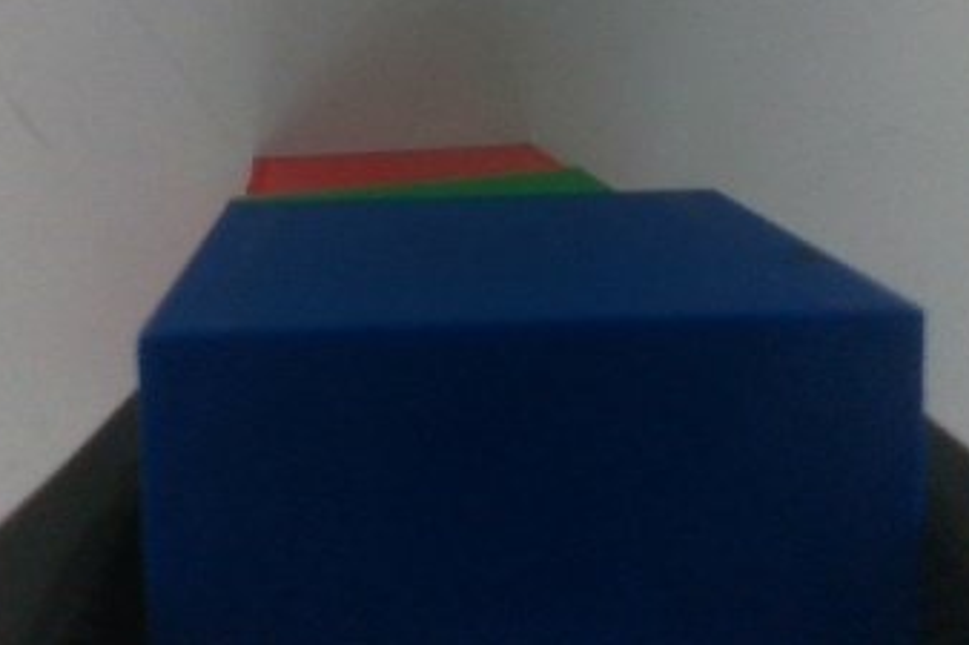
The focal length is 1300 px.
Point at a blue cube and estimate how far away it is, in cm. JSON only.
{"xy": [531, 419], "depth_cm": 8.6}
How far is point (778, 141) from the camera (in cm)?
23.5
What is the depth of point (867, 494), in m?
0.091
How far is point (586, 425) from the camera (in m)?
0.087
